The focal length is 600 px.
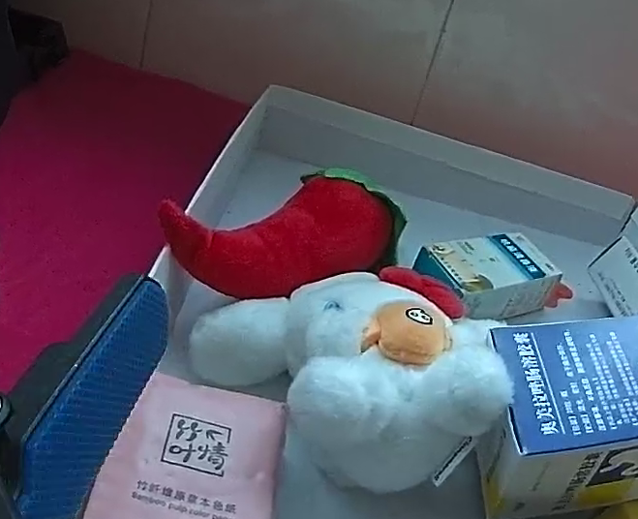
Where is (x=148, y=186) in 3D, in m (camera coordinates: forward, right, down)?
(0.304, -0.090, -0.035)

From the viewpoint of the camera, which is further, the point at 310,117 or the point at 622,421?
the point at 310,117

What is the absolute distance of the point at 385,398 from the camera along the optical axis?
0.160 metres

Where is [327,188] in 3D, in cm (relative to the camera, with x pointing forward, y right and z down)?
(25.9, 0.4, -3.1)

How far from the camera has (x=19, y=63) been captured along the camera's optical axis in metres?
0.319

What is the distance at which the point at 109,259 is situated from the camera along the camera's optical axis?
10.13 inches

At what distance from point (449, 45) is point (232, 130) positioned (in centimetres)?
15.1

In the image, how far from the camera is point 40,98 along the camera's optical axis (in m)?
0.334

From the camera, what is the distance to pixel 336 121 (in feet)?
1.128

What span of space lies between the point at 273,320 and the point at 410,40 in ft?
0.780

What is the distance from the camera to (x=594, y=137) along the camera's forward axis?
38.5 cm

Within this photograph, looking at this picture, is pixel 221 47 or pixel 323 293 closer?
pixel 323 293

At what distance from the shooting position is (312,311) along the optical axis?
20.1 cm

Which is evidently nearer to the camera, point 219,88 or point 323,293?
point 323,293

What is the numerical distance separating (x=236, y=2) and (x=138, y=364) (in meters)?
0.320

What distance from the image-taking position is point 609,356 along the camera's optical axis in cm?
17.3

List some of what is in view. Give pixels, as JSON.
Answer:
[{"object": "white tray", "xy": [269, 129]}]

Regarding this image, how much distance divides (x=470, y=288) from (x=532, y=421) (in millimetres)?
104
